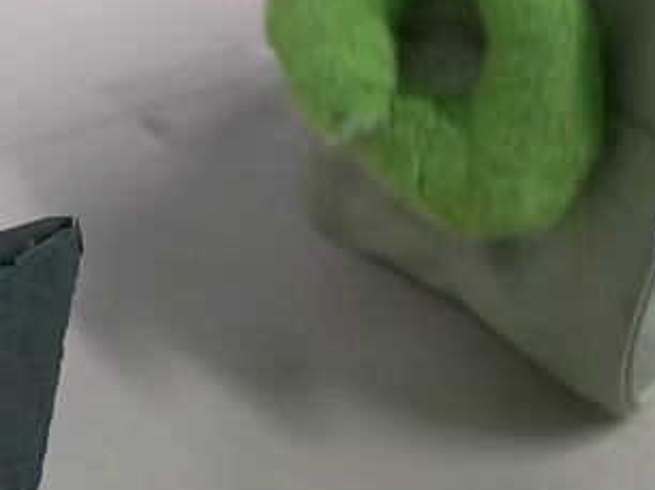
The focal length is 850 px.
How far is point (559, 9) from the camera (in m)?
0.136
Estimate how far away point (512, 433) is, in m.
0.185
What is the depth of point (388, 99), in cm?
14.2
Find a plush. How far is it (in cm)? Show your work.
Pixel: (435, 41)
Edges: (300, 105), (587, 7)
Span in pixels = sqrt((587 - 300)**2 + (105 - 7)**2) = 303 px
True span ~ 5.0 cm
Distance = focal length * true span / span in pixels = 850 * 5.0 / 303 = 14.0 cm
